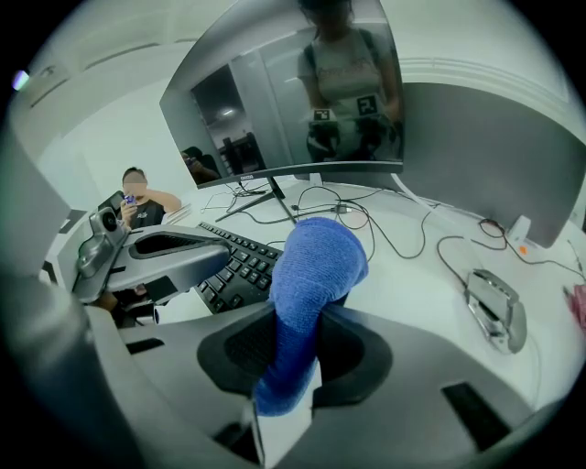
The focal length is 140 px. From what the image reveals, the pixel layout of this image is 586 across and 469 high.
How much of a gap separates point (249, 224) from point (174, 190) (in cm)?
201.3

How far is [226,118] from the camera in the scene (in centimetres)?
22.8

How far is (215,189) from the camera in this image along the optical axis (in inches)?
33.56

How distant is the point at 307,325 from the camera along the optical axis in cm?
7.9

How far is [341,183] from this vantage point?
0.397 metres

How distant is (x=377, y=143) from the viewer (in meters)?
0.154

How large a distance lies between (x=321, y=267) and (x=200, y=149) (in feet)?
1.522

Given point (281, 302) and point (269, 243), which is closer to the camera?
point (281, 302)

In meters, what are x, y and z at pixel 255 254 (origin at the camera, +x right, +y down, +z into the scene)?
(-0.060, 0.030, 0.202)

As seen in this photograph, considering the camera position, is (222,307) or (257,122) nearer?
(222,307)

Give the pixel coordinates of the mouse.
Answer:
(494, 307)

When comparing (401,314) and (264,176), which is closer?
(401,314)

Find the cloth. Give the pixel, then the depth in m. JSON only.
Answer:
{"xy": [312, 267], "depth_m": 0.082}

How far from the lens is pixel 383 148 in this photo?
155 mm

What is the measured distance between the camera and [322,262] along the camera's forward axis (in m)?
0.083

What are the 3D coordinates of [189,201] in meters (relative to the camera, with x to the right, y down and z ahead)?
(-0.741, -0.237, 0.828)

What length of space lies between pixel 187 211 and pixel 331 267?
0.790 m

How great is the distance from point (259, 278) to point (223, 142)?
0.323 meters

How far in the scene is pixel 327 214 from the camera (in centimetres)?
28.7
